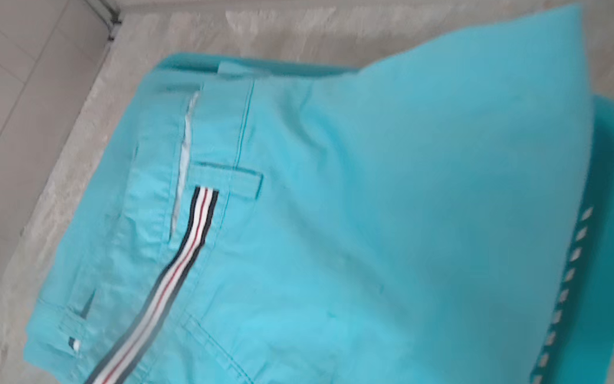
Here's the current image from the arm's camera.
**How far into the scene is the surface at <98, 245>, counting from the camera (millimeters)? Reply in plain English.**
From where the picture was taken, the surface at <98, 245> is about 282 mm away.

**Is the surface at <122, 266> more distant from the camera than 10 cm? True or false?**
True

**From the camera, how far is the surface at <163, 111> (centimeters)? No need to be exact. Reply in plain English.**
The z-distance from the camera to the surface at <163, 111> is 27 cm.

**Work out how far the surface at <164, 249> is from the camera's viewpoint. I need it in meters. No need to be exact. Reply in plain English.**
From where the picture was taken, the surface at <164, 249> is about 0.24 m away.

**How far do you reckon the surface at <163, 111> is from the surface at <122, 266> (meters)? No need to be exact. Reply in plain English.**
The surface at <163, 111> and the surface at <122, 266> sit about 0.10 m from each other.

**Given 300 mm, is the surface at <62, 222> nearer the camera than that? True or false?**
False

